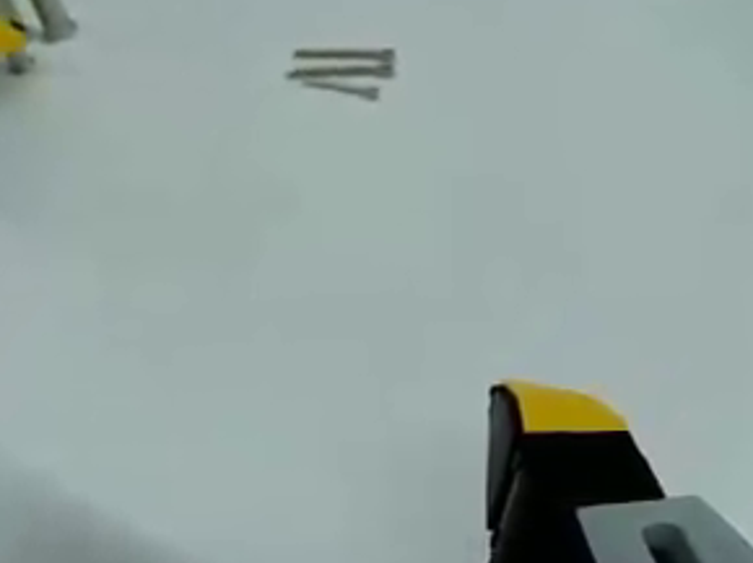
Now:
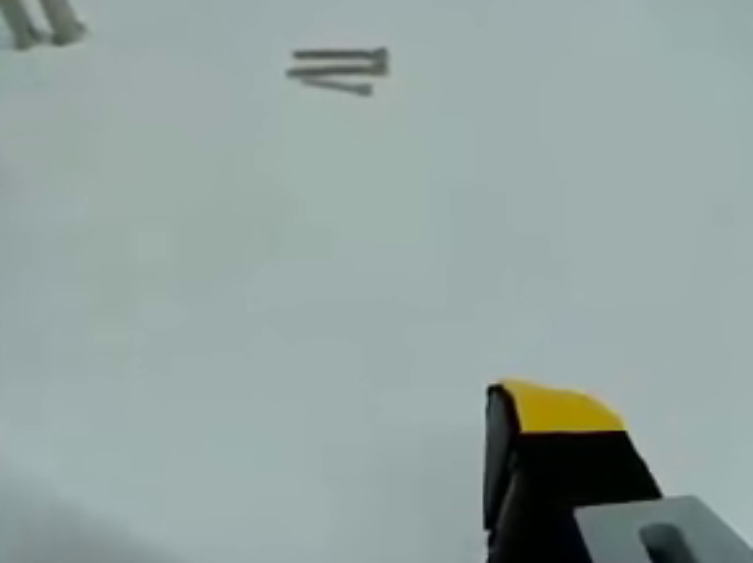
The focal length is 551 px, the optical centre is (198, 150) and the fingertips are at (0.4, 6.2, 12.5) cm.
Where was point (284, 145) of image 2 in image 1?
[287, 151]
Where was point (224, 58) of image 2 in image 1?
[222, 57]
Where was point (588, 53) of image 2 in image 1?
[598, 55]
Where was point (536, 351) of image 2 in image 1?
[541, 348]
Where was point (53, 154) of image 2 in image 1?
[46, 158]
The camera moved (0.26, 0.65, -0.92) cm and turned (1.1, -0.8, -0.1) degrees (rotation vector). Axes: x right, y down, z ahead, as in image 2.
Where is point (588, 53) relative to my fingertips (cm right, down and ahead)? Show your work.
In image 1: (598, 55)
Lens distortion: too large to triangulate
Depth by eye ≈ 23.3 cm
Right of the camera ≈ 20.4 cm
Down from the camera ≈ -5.1 cm
From the fingertips = (right, down, depth) − fingertips = (20.4, -5.1, 23.3) − (0.4, 6.2, 12.5) = (20.0, -11.3, 10.8) cm
If I closed now, would that point be between the fingertips? no
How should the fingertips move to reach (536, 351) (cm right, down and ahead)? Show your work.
In image 1: (541, 348)
Lens distortion: too large to triangulate
Depth by eye ≈ 14.2 cm
Right of the camera ≈ 10.7 cm
Down from the camera ≈ 6.4 cm
From the fingertips = (right, down, depth) − fingertips = (10.7, 6.4, 14.2) − (0.4, 6.2, 12.5) = (10.3, 0.2, 1.7) cm
If I closed now, would that point be between the fingertips? no
